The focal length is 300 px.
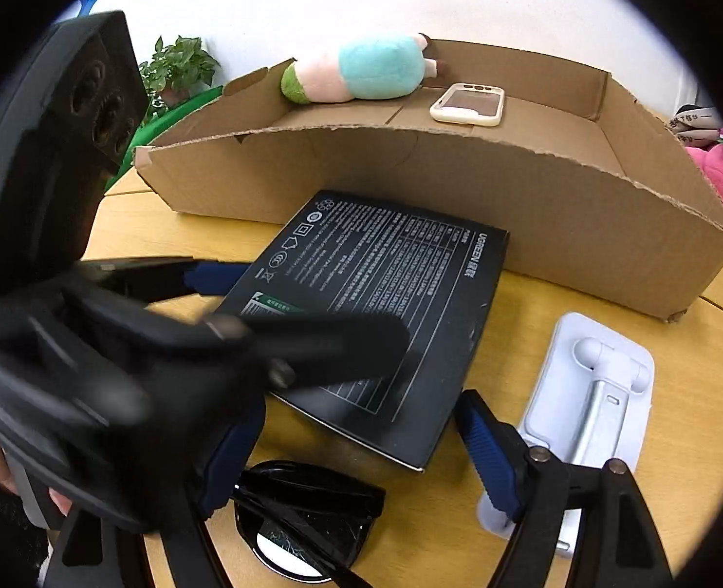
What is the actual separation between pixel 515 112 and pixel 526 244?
268 millimetres

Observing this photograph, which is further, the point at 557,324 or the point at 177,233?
the point at 177,233

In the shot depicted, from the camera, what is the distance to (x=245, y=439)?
3.33 inches

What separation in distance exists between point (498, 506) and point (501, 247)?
95 millimetres

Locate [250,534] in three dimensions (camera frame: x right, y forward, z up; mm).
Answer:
(-47, 89, -100)

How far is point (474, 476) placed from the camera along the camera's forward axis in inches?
3.97

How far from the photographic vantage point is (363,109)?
1.027 ft

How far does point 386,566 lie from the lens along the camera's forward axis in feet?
0.27

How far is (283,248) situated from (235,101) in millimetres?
289

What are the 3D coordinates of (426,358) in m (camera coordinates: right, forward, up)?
(0.020, 0.091, -0.020)

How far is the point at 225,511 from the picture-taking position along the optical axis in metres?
0.10

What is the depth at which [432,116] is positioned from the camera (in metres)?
0.27

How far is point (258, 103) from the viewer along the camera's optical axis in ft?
1.03

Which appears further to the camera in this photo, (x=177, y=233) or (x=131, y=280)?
(x=177, y=233)

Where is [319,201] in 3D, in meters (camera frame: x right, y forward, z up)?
(-0.021, 0.144, 0.047)

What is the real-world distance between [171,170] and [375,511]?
24.9 cm

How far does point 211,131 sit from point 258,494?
0.34 meters

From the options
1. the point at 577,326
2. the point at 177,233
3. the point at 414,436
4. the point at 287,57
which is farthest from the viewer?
the point at 287,57

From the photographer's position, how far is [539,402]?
3.98 inches

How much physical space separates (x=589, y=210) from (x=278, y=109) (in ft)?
1.29

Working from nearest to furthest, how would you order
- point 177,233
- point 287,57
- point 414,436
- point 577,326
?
point 414,436, point 577,326, point 177,233, point 287,57

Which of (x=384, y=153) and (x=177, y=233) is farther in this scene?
(x=177, y=233)

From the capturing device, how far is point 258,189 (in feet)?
0.56
